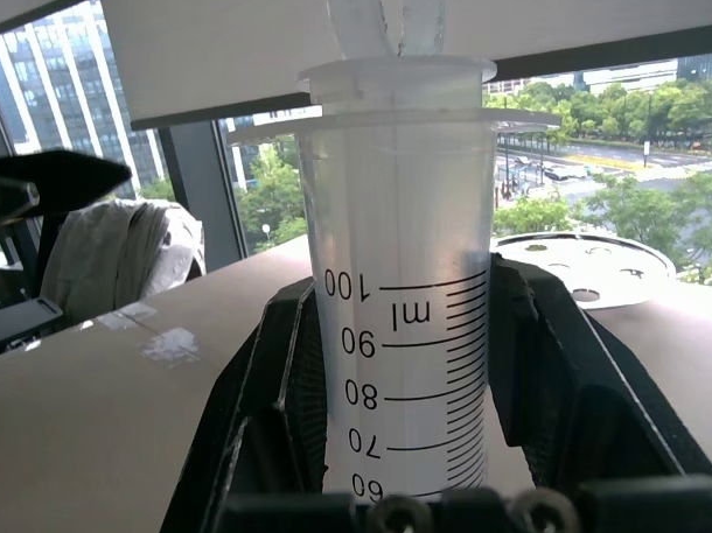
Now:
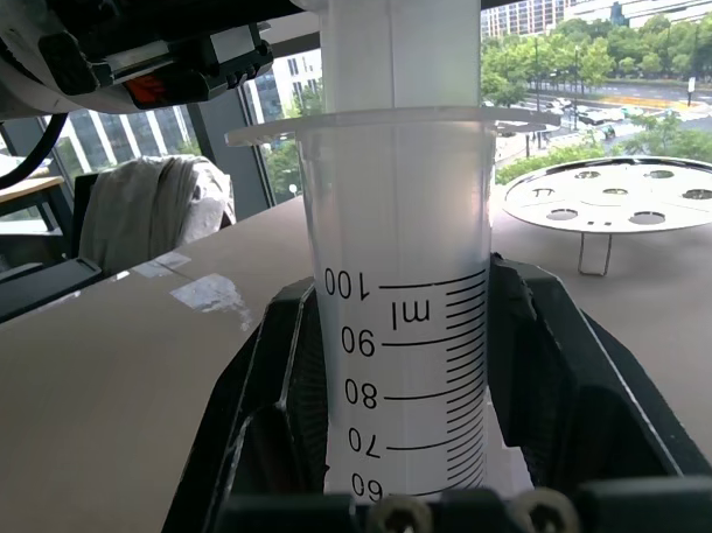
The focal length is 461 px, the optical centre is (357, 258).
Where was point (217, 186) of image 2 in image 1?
[188, 232]
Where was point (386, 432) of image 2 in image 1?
moved
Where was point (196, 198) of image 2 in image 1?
[166, 244]
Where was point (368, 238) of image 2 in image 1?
moved
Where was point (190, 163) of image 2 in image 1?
[163, 209]
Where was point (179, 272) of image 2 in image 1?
[144, 324]
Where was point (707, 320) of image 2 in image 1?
hidden
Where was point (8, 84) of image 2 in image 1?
out of view
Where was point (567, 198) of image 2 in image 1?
hidden
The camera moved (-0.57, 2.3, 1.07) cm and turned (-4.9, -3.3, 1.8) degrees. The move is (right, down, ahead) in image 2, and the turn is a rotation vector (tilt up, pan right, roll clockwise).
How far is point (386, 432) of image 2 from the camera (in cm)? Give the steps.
Match in image 1: it moved, so can't triangulate
Depth by eye ≈ 8.5 cm
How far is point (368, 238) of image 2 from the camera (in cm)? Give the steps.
Match in image 1: it moved, so can't triangulate
Depth by eye ≈ 7.6 cm
